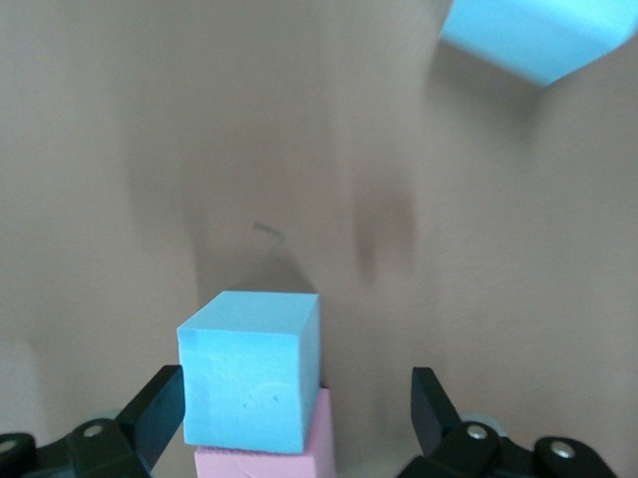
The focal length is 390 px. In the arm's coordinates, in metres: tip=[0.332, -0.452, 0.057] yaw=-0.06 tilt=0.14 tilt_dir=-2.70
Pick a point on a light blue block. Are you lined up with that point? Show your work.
Light blue block: at (255, 383)
Going straight down, the gripper lands at: (302, 377)
Error right in the image ≈ -0.022 m
Error up in the image ≈ -0.003 m
Image right, in the arm's axes = (cos(yaw), sin(yaw)) = (cos(-0.06), sin(-0.06)) = (0.998, -0.060)
Image up, in the arm's axes = (-sin(yaw), cos(yaw)) = (0.060, 0.998)
Move = error right × image right + error up × image up = -0.022 × (0.998, -0.060) + (-0.003) × (0.060, 0.998) = (-0.022, -0.002) m
Goal = tip + move = (0.332, -0.452) + (-0.022, -0.002) = (0.310, -0.454) m
Length of the move = √((-0.022)² + (-0.002)²) = 0.022 m
Lined up (within 0.02 m)? 0.022 ≥ 0.02, so no
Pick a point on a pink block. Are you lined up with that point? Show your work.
Pink block: at (270, 463)
Going straight down, the gripper lands at: (302, 377)
Error right in the image ≈ -0.016 m
Error up in the image ≈ -0.044 m
Image right, in the arm's axes = (cos(yaw), sin(yaw)) = (cos(-0.06), sin(-0.06)) = (0.998, -0.060)
Image up, in the arm's axes = (-sin(yaw), cos(yaw)) = (0.060, 0.998)
Move = error right × image right + error up × image up = -0.016 × (0.998, -0.060) + (-0.044) × (0.060, 0.998) = (-0.019, -0.043) m
Goal = tip + move = (0.332, -0.452) + (-0.019, -0.043) = (0.313, -0.495) m
Length of the move = √((-0.019)² + (-0.043)²) = 0.047 m
Lined up (within 0.02 m)? 0.047 ≥ 0.02, so no
